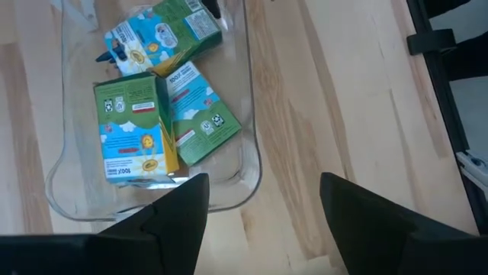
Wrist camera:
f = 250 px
Input: The crayon boxes @ [156, 114]: still ahead of the fingertips after they advance 0.094 meters in the direction they face?
Output: yes
Input: Relative to my fingertips, how far to the side is the crayon boxes @ [156, 114]? Report lengths in meters.
Output: left by 0.097
